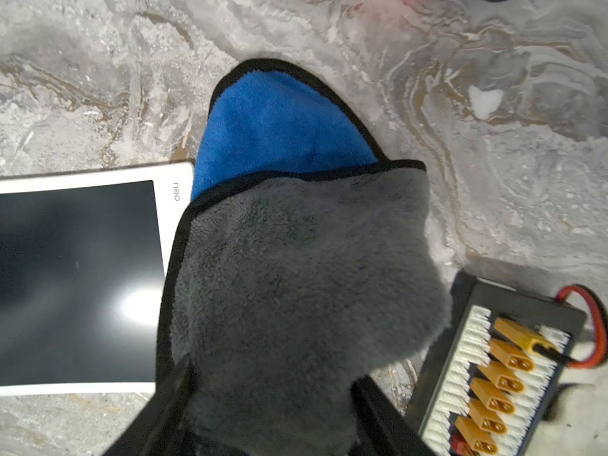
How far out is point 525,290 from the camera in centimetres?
19.4

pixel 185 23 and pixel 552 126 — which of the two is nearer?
pixel 185 23

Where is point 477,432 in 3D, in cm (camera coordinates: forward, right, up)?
(17.9, 10.8, -12.1)

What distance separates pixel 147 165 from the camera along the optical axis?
0.513 feet

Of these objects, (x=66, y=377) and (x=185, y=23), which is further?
(x=66, y=377)

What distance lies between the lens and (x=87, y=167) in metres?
0.152

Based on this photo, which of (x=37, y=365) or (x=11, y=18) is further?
(x=37, y=365)

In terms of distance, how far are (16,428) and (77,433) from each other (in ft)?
0.153

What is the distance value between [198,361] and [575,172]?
0.795 feet

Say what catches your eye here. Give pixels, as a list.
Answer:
- cloth (292,276)

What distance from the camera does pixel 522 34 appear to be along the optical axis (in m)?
0.168

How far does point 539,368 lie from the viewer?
0.590 ft

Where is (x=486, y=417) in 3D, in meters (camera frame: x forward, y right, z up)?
(0.174, 0.111, -0.109)

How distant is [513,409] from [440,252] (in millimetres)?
97

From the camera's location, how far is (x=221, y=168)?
0.428 ft

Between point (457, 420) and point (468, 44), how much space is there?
0.223m

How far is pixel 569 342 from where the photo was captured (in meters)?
0.180

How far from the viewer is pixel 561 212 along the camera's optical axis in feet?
0.617
